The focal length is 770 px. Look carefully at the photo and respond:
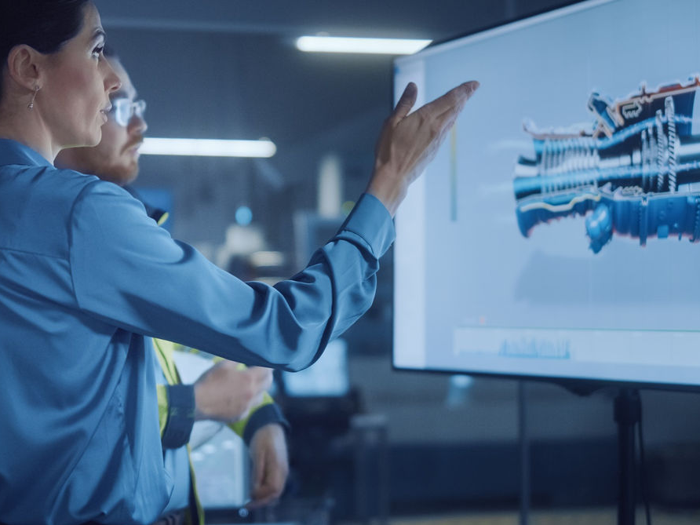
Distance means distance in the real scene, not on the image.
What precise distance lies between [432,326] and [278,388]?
3.46 feet

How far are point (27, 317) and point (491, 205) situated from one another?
3.20 feet

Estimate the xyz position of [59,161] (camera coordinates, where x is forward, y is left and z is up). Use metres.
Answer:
(1.68, 0.65, 0.23)

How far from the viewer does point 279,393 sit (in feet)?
8.46

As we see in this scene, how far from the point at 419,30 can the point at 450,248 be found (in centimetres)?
88

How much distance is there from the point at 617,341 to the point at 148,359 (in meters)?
0.81

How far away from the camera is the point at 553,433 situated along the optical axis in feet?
8.74

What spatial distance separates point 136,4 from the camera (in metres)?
2.06

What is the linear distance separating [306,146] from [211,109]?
316 millimetres

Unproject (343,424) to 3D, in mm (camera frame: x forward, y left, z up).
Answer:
(2756, 25, -581)

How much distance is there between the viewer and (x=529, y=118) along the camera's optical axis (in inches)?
59.6

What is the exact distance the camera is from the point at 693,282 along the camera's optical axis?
4.14 feet

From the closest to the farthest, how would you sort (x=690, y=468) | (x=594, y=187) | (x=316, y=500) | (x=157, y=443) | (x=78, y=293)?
(x=78, y=293) < (x=157, y=443) < (x=594, y=187) < (x=316, y=500) < (x=690, y=468)

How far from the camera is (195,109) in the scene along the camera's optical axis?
2.18 meters

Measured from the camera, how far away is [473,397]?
3.19m

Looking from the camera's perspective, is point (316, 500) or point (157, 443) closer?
point (157, 443)

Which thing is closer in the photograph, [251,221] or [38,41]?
[38,41]

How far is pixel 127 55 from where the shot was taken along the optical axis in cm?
209

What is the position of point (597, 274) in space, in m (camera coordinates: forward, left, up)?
(1.40, -0.44, -0.02)

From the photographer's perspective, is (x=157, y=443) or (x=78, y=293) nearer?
(x=78, y=293)

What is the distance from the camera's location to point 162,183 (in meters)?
2.19

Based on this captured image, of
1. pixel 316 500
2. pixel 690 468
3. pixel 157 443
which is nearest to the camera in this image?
pixel 157 443

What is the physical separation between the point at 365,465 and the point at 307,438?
1.43 feet
